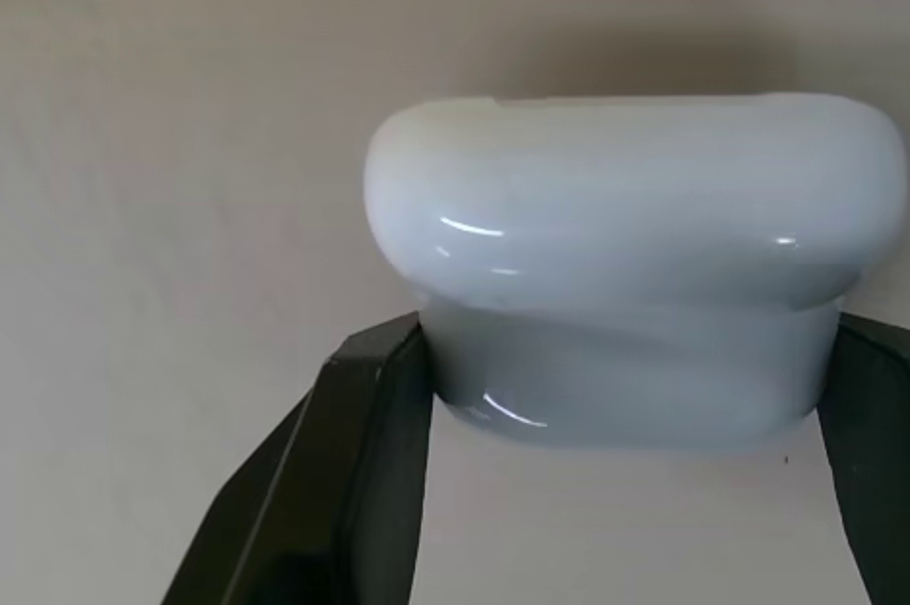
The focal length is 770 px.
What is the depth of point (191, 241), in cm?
10.8
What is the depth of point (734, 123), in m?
0.077
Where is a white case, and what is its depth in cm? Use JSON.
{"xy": [633, 266], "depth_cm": 7.7}
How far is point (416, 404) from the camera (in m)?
0.089
